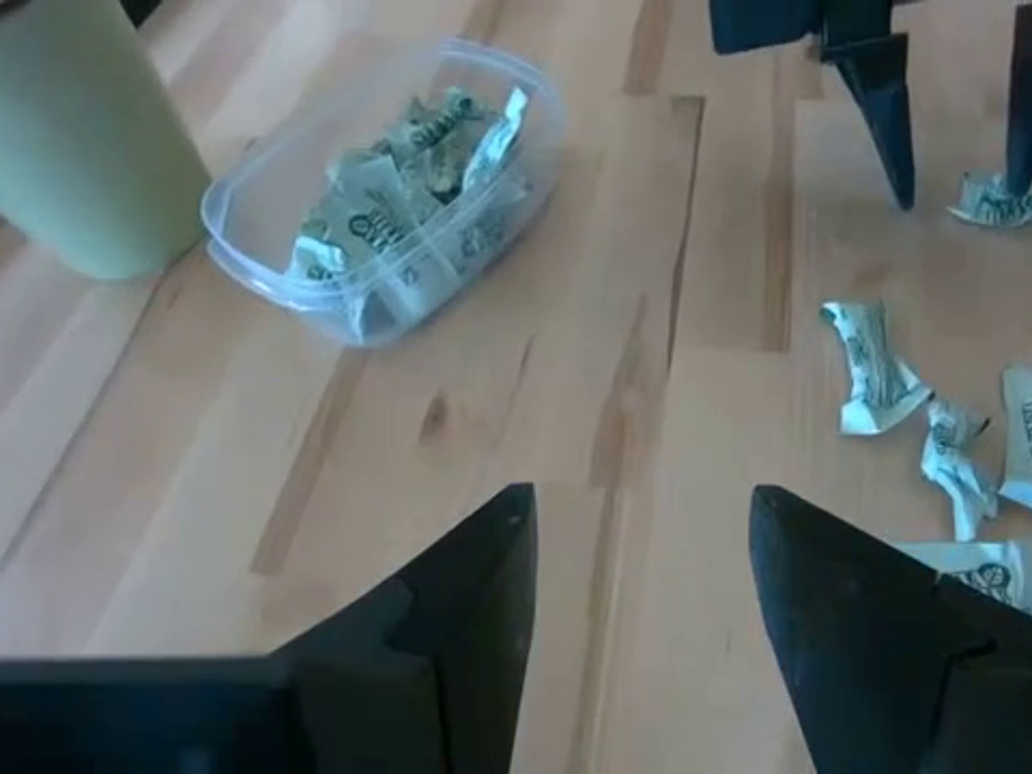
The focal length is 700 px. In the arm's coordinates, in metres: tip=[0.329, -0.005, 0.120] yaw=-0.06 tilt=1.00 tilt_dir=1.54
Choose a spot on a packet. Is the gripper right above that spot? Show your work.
Packet: at (889, 394)
Going straight down, the gripper lands at: (639, 699)
Error right in the picture ~ 0.090 m
Error up in the picture ~ 0.093 m
Picture right, in the arm's axes = (cos(yaw), sin(yaw)) = (cos(-0.06), sin(-0.06)) = (0.998, -0.060)
Picture up, in the arm's axes = (-sin(yaw), cos(yaw)) = (0.060, 0.998)
Move = error right * picture right + error up * picture up = 0.090 * (0.998, -0.060) + 0.093 * (0.060, 0.998) = (0.095, 0.087) m
New position = tip + move = (0.329, -0.005) + (0.095, 0.087) = (0.424, 0.082) m
Distance to move = sqrt(0.095**2 + 0.087**2) = 0.129 m
Lined up (within 0.02 m)? 0.129 >= 0.02, so no
